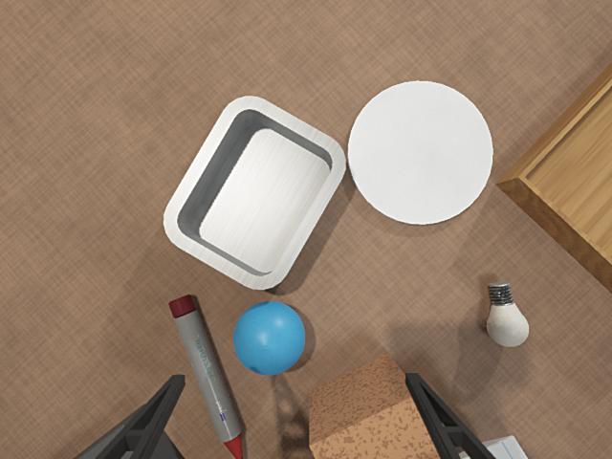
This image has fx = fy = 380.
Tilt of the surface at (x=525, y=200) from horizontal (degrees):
90 deg
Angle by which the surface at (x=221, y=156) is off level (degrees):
90 deg
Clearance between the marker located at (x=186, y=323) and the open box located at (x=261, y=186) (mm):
25 millimetres
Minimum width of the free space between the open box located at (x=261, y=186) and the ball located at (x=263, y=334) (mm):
8 millimetres
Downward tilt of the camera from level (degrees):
88 deg
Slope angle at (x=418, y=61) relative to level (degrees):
0 deg
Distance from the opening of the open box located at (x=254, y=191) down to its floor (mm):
25 millimetres
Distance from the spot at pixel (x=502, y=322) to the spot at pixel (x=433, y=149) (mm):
108 millimetres
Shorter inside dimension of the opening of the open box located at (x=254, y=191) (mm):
59 millimetres
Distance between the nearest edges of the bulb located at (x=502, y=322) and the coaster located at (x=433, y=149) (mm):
45 millimetres
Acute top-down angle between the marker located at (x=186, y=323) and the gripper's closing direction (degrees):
69 deg
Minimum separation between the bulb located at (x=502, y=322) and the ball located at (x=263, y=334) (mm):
107 millimetres
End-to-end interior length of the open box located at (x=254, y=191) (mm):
77 millimetres
